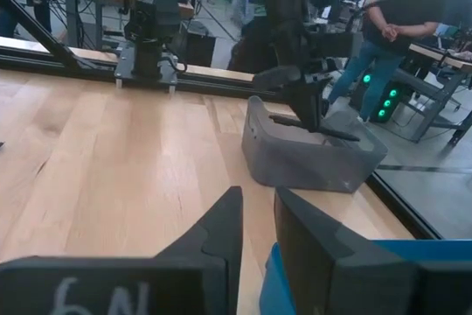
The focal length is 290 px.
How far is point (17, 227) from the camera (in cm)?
27.1
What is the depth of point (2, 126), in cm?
39.0
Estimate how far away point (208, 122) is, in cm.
53.4
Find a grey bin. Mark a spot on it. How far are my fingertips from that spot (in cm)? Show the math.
Where the fingertips would meet: pixel (254, 204), depth ≈ 10.9 cm
Grey bin: pixel (297, 158), depth ≈ 38.4 cm
Ahead = object depth - fingertip depth = 38.4 - 10.9 = 27.5 cm
Right of the fingertips ≈ 8.5 cm
Down from the fingertips ≈ -1.5 cm
Distance = √(ahead² + right² + down²) = √(27.5² + 8.5² + (-1.5)²) = 28.8 cm
